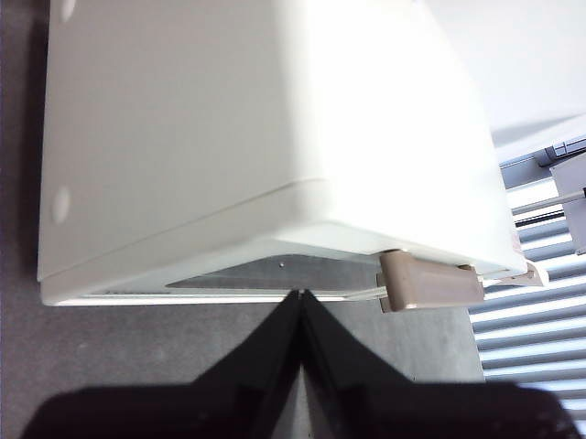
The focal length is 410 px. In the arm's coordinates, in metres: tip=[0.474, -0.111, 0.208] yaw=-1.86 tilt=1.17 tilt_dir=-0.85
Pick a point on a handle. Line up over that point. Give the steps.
Handle: at (429, 283)
Spot straight below the gripper: (28, 386)
Error right in the image ≈ 0.099 m
Error up in the image ≈ 0.042 m
Image right, in the arm's axes = (cos(yaw), sin(yaw)) = (cos(-1.86), sin(-1.86)) = (-0.285, -0.958)
Image up, in the arm's axes = (-sin(yaw), cos(yaw)) = (0.958, -0.285)
Move = error right × image right + error up × image up = 0.099 × (-0.285, -0.958) + 0.042 × (0.958, -0.285) = (0.012, -0.107) m
Goal = tip + move = (0.474, -0.111) + (0.012, -0.107) = (0.486, -0.218) m
Distance to move = √(0.012² + (-0.107)²) = 0.108 m
Lined up already (within 0.02 m)? 0.108 ≥ 0.02, so no
